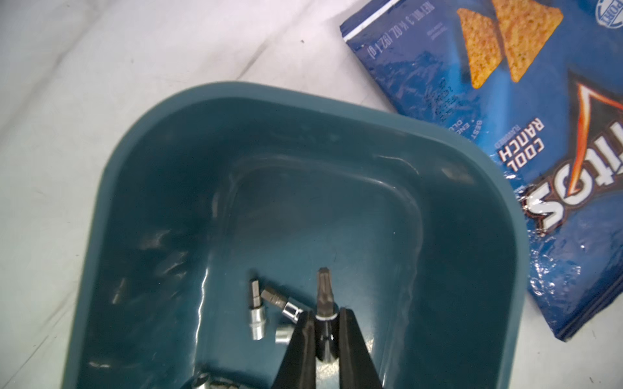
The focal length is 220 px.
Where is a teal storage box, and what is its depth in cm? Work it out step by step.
Position in the image: (336, 111)
Opposite edges: (89, 235), (527, 235)
Apparent size = 527 - 89 = 438 px
Actual size ~ 16.1 cm
Distance from the camera = focal length * actual size / apparent size = 220 * 16.1 / 438 = 8.1 cm
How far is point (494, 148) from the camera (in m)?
0.126
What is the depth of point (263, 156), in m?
0.136
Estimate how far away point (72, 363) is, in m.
0.077
